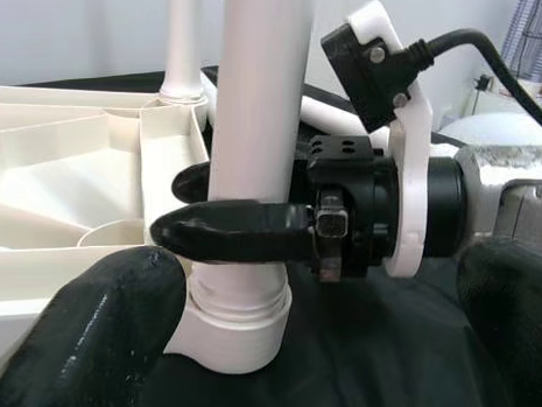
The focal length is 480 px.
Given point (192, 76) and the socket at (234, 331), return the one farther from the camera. point (192, 76)
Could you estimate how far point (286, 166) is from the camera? 19.2 cm
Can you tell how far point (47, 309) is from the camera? 7.2 cm
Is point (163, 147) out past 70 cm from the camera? no
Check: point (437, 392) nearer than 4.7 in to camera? no
